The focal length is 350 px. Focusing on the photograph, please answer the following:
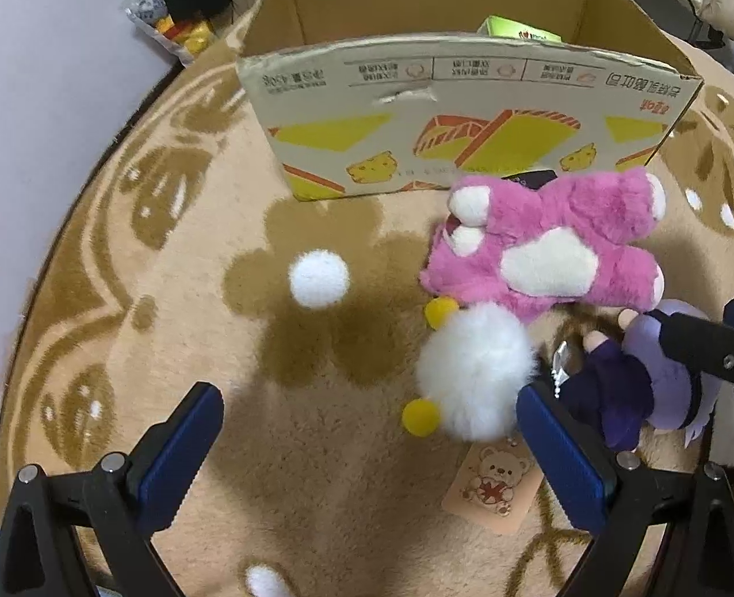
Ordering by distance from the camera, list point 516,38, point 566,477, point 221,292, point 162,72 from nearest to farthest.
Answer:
point 566,477
point 516,38
point 221,292
point 162,72

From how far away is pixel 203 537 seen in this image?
14.5 centimetres

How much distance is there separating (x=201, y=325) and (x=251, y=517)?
10.9cm

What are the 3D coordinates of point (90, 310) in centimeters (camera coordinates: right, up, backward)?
(-21.3, -1.2, -21.3)

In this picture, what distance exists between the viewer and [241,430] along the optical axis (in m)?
0.17

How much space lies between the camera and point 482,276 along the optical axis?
6.09 inches

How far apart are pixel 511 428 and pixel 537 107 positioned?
147 mm

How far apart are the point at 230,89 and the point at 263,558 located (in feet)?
1.20

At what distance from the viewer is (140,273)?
8.74 inches

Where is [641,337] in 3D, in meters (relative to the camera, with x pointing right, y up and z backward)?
(0.131, -0.020, -0.132)

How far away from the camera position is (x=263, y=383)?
0.17 m

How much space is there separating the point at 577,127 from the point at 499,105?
0.05 metres

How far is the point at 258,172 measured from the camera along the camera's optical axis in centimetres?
22.5

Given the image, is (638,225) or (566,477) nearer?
(566,477)

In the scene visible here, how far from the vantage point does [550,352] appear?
16.9 centimetres

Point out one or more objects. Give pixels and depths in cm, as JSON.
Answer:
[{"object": "tan rug", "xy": [318, 484], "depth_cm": 15.5}, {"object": "purple-haired doll", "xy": [657, 386], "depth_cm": 11.8}, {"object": "card tag", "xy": [493, 487], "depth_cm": 14.5}]

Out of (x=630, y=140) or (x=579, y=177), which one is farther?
(x=630, y=140)

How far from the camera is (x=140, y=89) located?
2.822ft
